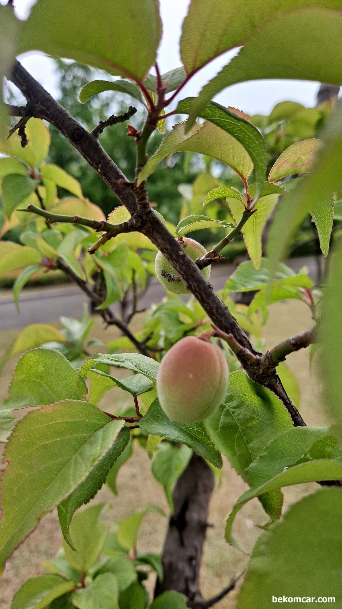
depth reading for the dark brown branch seen at (149, 227) (centimeters): 20.6
camera depth of the green leaf seen at (248, 427) (centimeters): 21.3
the unripe apricot seen at (192, 380) distance to camera (centimeters): 18.6
nearer item, point (235, 381) vs point (2, 46): point (2, 46)
the thin twig seen at (81, 220) or point (273, 466) in front: point (273, 466)
